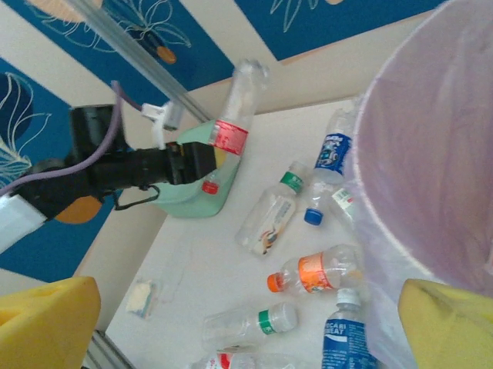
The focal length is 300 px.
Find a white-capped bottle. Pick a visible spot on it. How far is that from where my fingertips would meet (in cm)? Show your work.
Where the fingertips would meet: at (249, 292), depth ≈ 9.4 cm
White-capped bottle: at (243, 327), depth ≈ 47.0 cm
Forward = object depth - fingertip depth = 47.0 - 9.4 = 37.6 cm
Right of the fingertips ≈ -0.3 cm
Down from the fingertips ≈ 18.9 cm
Distance = √(forward² + right² + down²) = √(37.6² + (-0.3)² + 18.9²) = 42.1 cm
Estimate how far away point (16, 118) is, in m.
0.69
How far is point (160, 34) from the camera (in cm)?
78.2
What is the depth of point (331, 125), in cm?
58.7
